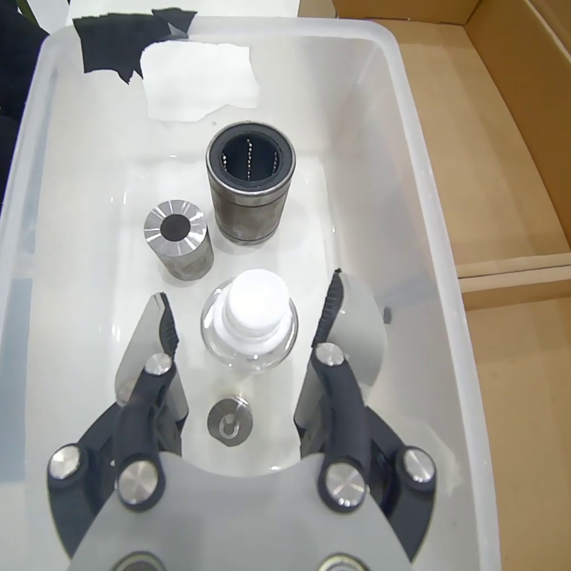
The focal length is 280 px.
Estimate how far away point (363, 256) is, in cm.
18.4
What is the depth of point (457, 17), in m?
0.279
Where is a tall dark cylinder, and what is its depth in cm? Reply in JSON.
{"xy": [250, 185], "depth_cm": 15.1}
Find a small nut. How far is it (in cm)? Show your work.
Position in the image: (229, 421)
Opposite edges: (218, 439), (245, 400)
Apparent size = √((245 − 218)² + (439 − 400)²) = 47 px
Physical size ≈ 2.3 cm
Depth = focal length × physical size / apparent size = 280 × 2.3 / 47 = 13.7 cm
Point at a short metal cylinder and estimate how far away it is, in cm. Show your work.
Position in the image: (178, 239)
Opposite edges: (157, 256), (206, 222)
Apparent size = √((206 − 157)² + (256 − 222)²) = 60 px
Physical size ≈ 3.5 cm
Depth = focal length × physical size / apparent size = 280 × 3.5 / 60 = 16.3 cm
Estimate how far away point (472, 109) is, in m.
0.257
